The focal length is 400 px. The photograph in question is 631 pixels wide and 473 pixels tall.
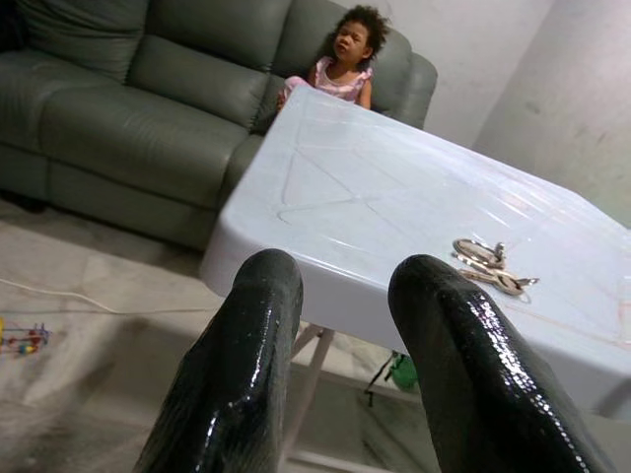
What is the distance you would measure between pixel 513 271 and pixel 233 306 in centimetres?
33.0

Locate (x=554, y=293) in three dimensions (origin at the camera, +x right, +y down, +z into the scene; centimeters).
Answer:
(19.8, 4.7, 33.8)

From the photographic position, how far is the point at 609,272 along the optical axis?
465mm

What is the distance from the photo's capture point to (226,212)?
9.40 inches

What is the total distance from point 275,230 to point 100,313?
968 mm

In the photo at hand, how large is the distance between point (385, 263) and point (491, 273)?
4.19 inches

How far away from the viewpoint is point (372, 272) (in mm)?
247

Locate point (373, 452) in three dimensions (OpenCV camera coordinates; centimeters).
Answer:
(12.7, 51.6, 95.8)

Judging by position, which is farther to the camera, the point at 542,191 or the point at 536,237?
the point at 542,191

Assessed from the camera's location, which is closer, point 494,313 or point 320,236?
point 494,313

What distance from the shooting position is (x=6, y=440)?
29.92 inches

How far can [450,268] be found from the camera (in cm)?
8.9

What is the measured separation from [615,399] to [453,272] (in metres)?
0.258

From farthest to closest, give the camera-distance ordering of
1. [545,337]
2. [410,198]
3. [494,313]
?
[410,198], [545,337], [494,313]

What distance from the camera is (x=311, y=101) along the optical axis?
2.214 feet

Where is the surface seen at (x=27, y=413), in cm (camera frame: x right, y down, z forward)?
(-58.6, 35.2, 79.8)

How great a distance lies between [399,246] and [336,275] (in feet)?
0.280

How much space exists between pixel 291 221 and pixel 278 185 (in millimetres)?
58

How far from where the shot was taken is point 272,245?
0.755 ft

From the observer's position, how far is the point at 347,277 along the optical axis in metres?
0.232

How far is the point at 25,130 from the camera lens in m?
1.059

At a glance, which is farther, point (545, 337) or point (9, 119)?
point (9, 119)

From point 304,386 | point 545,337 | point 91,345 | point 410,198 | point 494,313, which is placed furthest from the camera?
point 91,345
